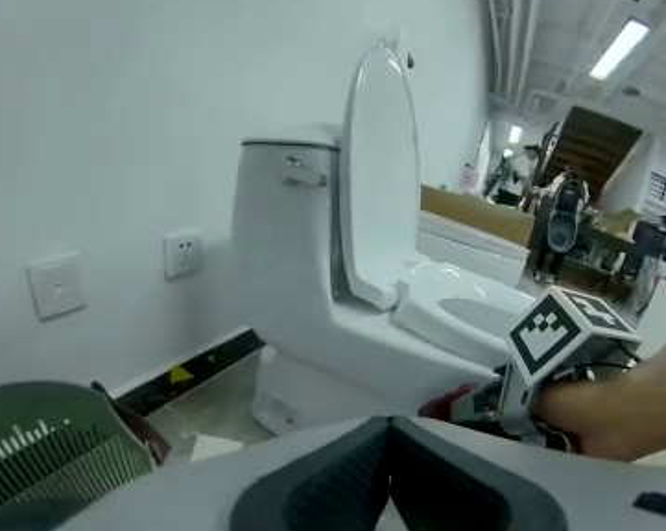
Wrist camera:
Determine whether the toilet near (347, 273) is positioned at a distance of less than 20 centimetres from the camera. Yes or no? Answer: No
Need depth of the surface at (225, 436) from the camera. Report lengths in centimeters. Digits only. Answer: 57.4
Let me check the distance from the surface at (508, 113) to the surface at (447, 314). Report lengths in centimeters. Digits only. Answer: 523.7
